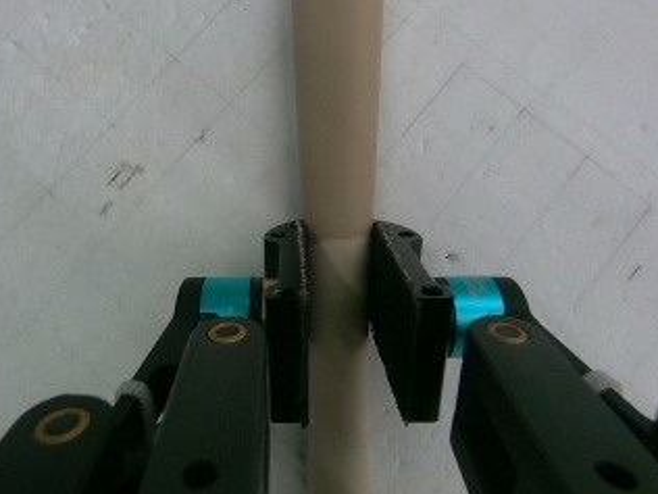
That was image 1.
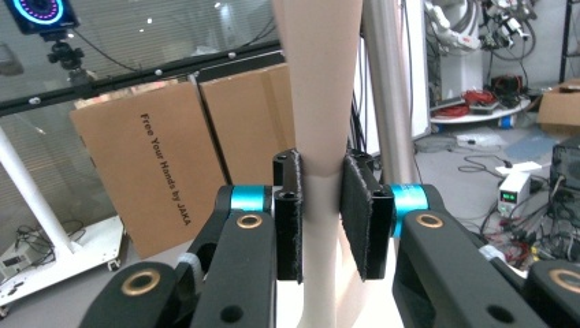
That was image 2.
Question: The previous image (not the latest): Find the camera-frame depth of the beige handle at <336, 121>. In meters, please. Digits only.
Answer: 0.091

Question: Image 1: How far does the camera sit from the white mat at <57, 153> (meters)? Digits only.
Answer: 0.109

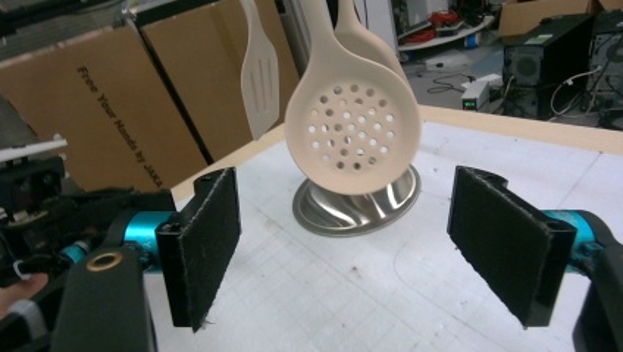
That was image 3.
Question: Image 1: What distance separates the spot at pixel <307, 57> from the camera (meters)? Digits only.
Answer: 0.093

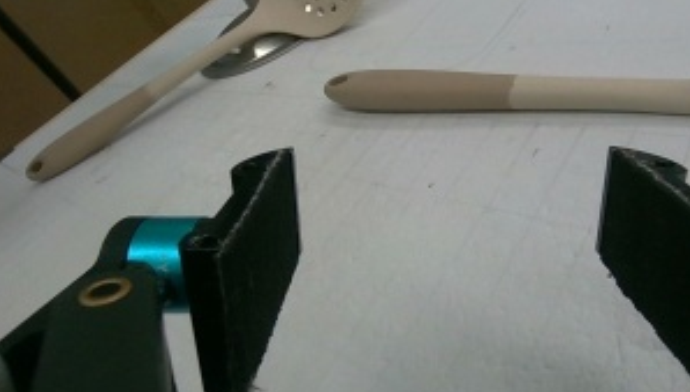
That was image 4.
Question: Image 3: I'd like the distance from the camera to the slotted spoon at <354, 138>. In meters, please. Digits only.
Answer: 0.278

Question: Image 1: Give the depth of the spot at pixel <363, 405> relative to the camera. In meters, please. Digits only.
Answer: 0.092

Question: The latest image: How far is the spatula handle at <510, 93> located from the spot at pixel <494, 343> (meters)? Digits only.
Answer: 0.107

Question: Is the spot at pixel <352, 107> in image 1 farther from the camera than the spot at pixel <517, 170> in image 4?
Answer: No

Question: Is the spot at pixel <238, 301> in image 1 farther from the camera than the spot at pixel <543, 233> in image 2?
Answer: No

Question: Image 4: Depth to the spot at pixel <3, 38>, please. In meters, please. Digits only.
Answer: 1.678

